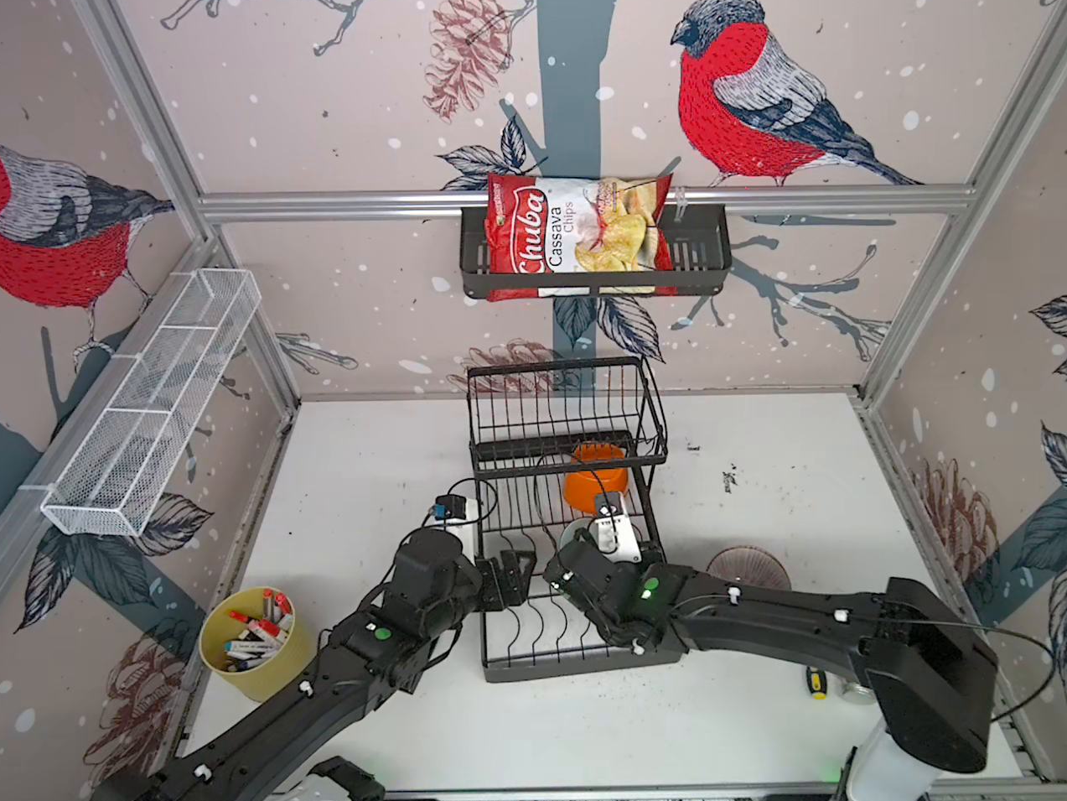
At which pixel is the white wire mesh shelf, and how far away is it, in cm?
(198, 327), 89.7 cm
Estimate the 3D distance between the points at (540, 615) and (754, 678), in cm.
31.9
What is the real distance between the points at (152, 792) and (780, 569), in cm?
73.9
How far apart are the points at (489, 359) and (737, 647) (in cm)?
80.7
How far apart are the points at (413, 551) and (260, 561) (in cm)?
52.4
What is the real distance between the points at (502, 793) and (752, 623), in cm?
45.2
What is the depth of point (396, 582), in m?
0.626
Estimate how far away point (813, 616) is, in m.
0.510
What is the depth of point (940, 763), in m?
0.473
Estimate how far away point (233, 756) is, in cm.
45.8
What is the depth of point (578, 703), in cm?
85.4
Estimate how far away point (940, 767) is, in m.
0.476
